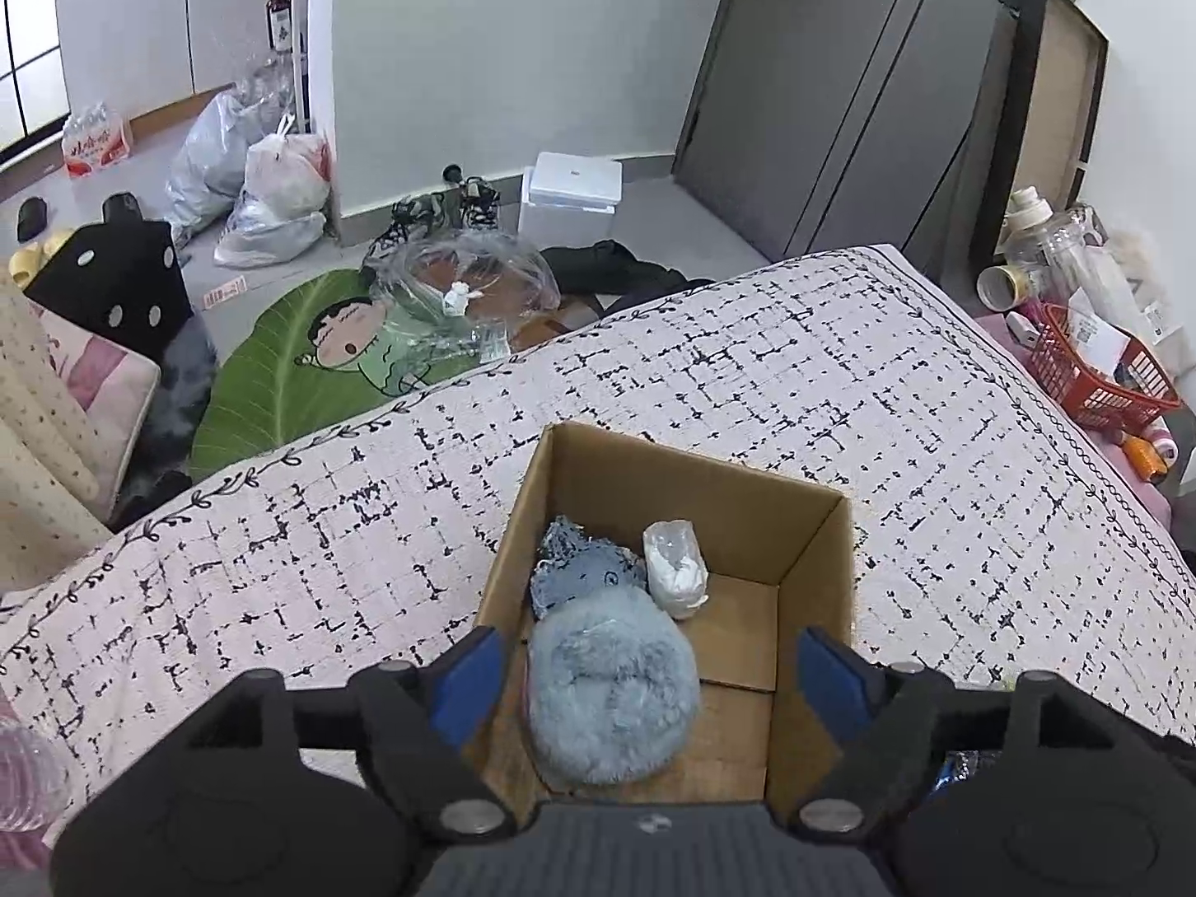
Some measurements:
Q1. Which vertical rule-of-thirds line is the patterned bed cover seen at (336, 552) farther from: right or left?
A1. right

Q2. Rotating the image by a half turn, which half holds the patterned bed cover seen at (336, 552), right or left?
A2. right

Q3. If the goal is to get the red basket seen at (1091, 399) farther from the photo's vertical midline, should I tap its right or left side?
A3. left

